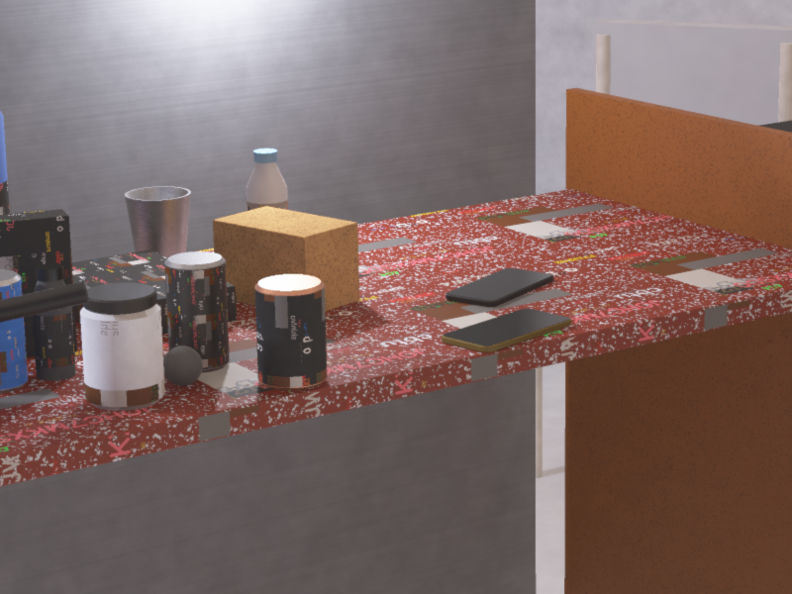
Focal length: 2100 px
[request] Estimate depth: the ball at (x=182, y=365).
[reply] 7.3 ft
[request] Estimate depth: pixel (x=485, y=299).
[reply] 8.3 ft
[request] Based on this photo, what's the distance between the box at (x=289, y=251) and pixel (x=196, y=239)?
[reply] 1.6 ft
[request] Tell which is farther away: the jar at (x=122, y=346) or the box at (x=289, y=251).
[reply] The box
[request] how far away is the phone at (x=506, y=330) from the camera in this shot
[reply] 7.9 ft
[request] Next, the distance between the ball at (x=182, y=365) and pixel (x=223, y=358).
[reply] 0.3 ft
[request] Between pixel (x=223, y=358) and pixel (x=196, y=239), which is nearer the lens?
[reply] Pixel (x=223, y=358)
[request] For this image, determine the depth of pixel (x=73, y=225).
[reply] 9.3 ft
